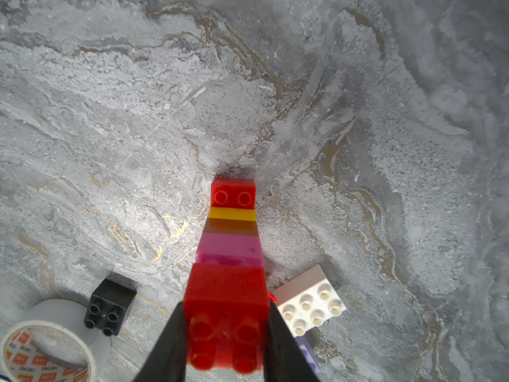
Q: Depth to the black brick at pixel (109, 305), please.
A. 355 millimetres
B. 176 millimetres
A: B.
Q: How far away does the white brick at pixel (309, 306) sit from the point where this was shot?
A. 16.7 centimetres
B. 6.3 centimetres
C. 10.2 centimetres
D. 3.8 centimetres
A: A.
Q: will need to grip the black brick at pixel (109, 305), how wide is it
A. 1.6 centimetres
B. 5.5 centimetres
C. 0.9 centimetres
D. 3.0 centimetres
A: D.
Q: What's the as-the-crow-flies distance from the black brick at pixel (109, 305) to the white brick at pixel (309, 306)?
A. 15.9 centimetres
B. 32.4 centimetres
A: A.
